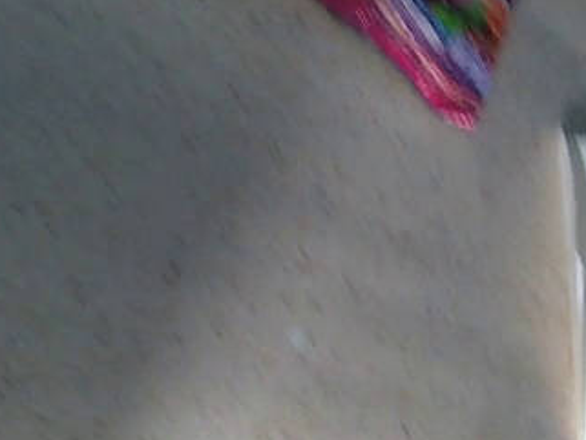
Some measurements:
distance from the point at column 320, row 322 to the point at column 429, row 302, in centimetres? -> About 7.0 centimetres.
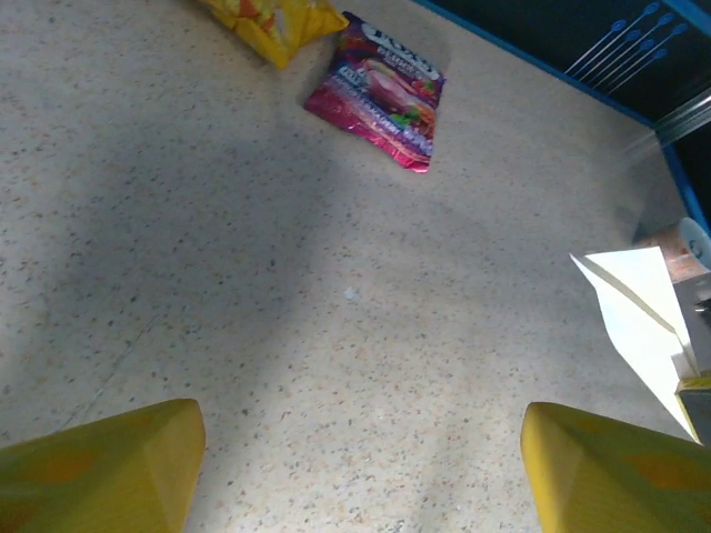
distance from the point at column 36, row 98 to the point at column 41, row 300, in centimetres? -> About 14.0 centimetres.
